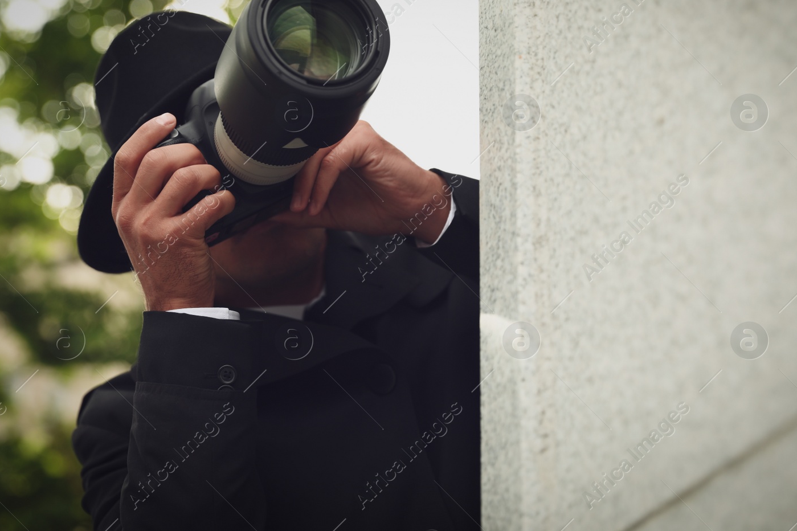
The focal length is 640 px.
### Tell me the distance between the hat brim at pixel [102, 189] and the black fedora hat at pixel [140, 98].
roughly 8.7 cm

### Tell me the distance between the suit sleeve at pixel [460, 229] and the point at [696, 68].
roughly 25.8 cm

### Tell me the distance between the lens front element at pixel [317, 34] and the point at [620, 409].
roughly 27.1 cm

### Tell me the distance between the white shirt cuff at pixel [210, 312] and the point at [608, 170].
roughly 29.7 cm

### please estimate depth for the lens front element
roughly 39.0 cm

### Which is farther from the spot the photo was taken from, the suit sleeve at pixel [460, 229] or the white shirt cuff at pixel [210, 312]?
the suit sleeve

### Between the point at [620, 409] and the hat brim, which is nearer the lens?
the point at [620, 409]

